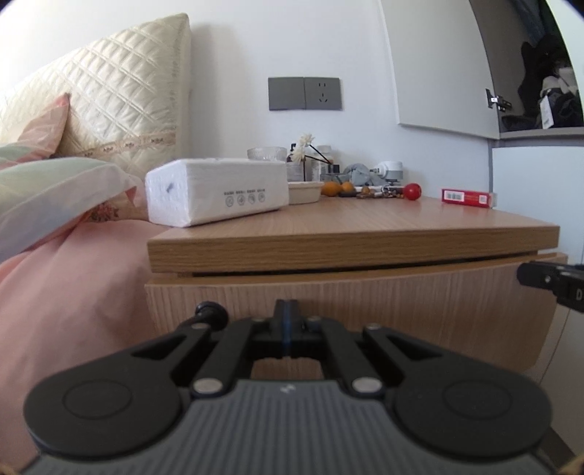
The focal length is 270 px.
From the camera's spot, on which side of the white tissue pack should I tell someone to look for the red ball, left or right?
right

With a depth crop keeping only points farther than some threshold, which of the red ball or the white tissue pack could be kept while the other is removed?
the red ball

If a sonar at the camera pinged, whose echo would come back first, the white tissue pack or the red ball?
the white tissue pack

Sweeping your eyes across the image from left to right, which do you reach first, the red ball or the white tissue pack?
the white tissue pack

